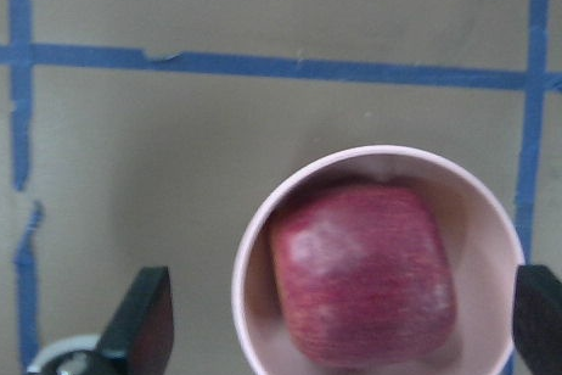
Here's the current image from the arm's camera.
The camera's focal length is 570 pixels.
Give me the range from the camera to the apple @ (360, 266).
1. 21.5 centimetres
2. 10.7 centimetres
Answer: 1
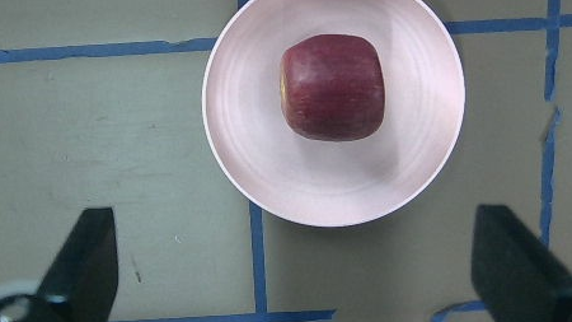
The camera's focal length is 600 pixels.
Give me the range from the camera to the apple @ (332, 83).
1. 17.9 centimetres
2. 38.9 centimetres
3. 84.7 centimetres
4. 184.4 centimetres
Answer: 2
